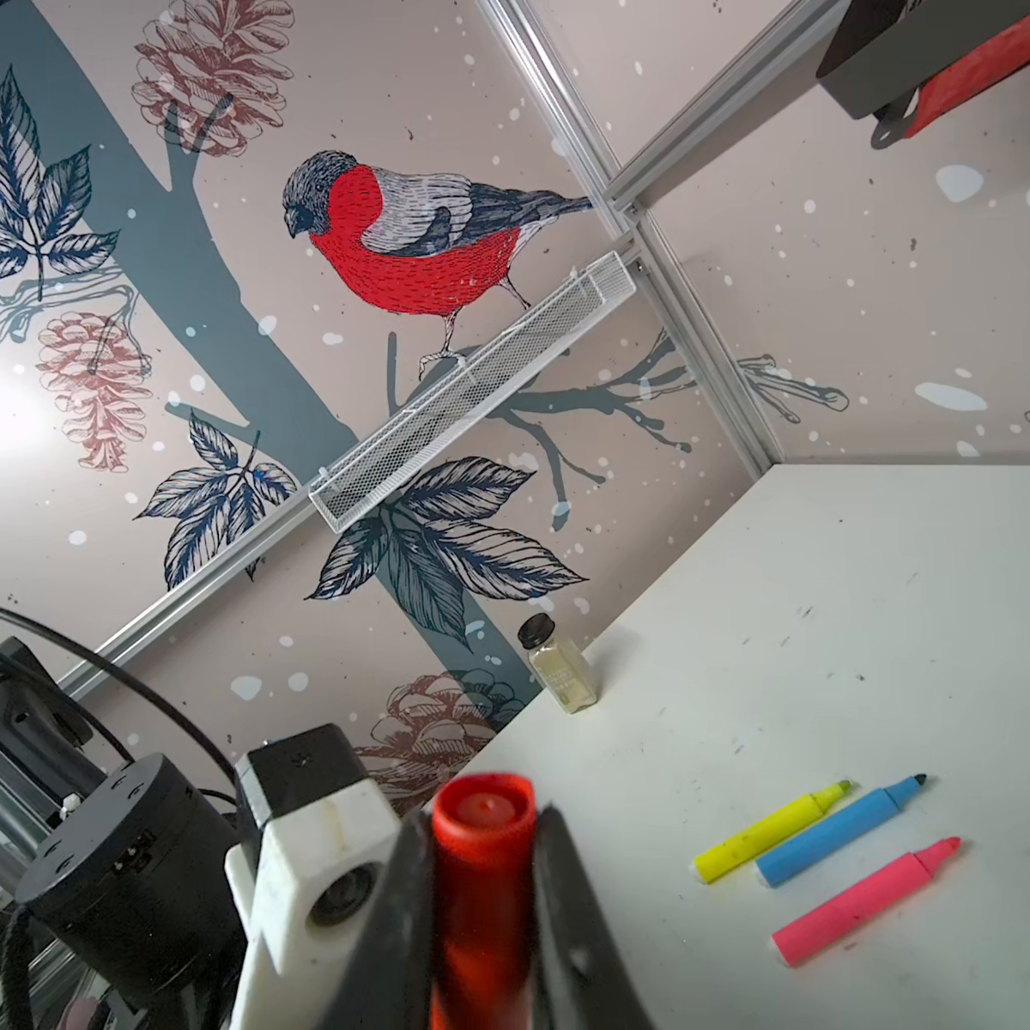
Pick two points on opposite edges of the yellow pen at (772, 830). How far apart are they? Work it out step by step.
Real size ≈ 12.0 cm
Edge pixels: (697, 874), (851, 785)
Apparent size = √((851 - 697)² + (874 - 785)²) = 178 px
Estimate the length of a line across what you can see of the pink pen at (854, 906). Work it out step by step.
Real size ≈ 12.0 cm
Edge pixels: (780, 953), (961, 841)
Apparent size = √((961 - 780)² + (953 - 841)²) = 213 px
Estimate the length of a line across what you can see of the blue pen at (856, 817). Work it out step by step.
Real size ≈ 12.0 cm
Edge pixels: (760, 876), (926, 776)
Apparent size = √((926 - 760)² + (876 - 776)²) = 194 px
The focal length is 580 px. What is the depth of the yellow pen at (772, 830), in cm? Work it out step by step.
Distance from the camera = focal length × real size / apparent size = 580 × 12.0 / 178 = 39.1 cm
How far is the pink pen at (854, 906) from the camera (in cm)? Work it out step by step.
Distance from the camera = focal length × real size / apparent size = 580 × 12.0 / 213 = 32.7 cm
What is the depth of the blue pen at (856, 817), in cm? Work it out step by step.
Distance from the camera = focal length × real size / apparent size = 580 × 12.0 / 194 = 35.9 cm
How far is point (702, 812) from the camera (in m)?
0.457
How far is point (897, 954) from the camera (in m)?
0.314
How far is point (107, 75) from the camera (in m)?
0.637
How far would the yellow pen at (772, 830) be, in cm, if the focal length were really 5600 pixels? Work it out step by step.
Distance from the camera = focal length × real size / apparent size = 5600 × 12.0 / 178 = 377.5 cm
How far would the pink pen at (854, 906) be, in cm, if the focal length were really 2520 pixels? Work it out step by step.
Distance from the camera = focal length × real size / apparent size = 2520 × 12.0 / 213 = 142.0 cm
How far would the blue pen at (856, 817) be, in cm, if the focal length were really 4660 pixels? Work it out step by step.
Distance from the camera = focal length × real size / apparent size = 4660 × 12.0 / 194 = 288.2 cm
